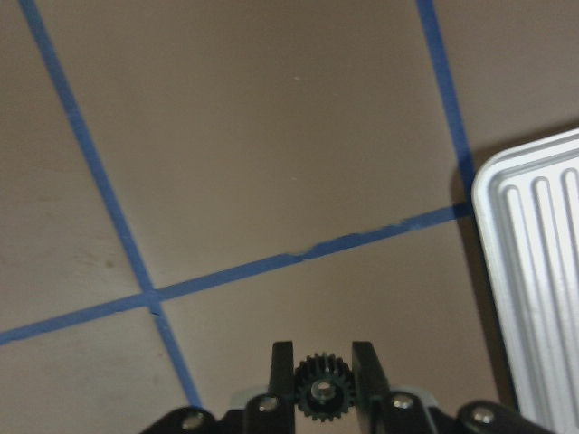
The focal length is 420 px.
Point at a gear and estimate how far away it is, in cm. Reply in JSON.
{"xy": [324, 380], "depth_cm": 13.4}
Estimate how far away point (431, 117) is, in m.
0.28
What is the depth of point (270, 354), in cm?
31.6
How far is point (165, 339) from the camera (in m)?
0.31
